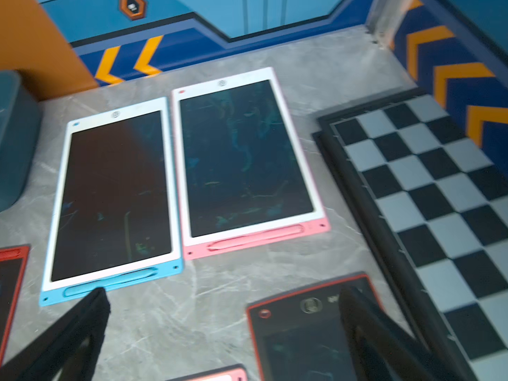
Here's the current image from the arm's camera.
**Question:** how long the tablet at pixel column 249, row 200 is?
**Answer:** 28.1 centimeters.

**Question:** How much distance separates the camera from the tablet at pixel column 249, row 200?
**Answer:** 32.7 centimeters.

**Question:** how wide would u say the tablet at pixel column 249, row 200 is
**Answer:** 19.2 centimeters.

